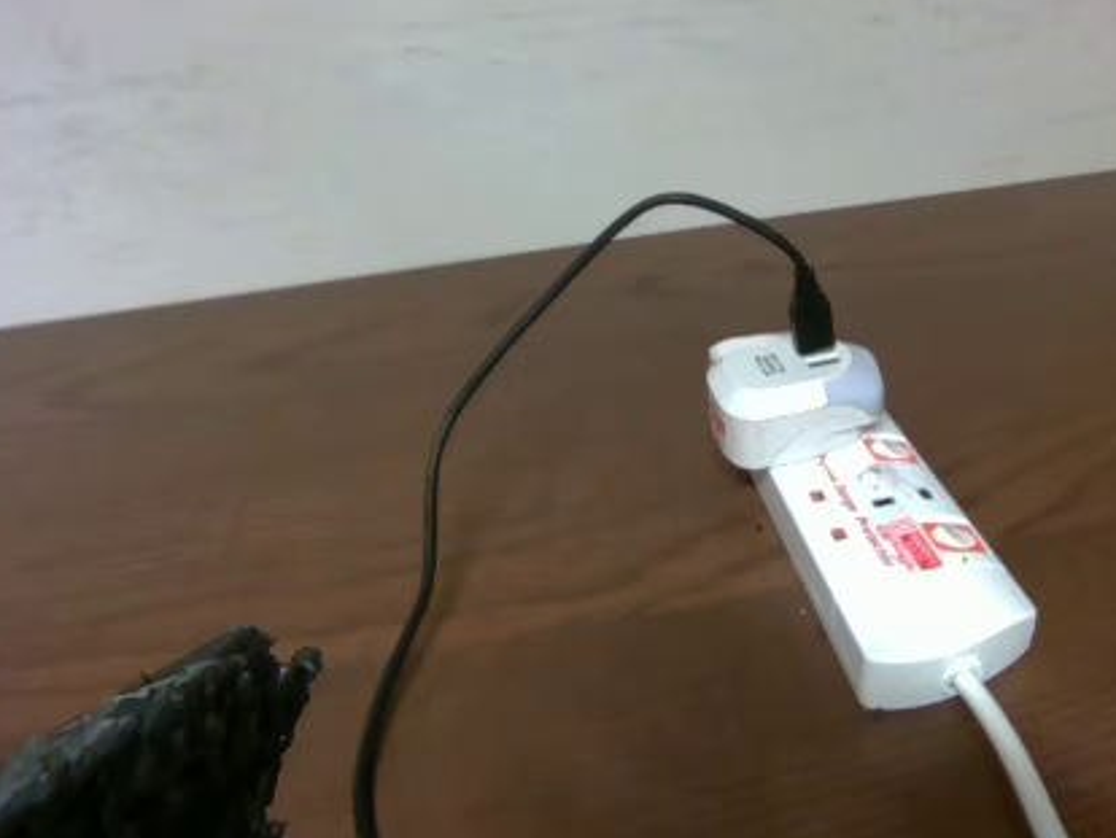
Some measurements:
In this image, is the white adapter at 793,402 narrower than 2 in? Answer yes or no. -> No
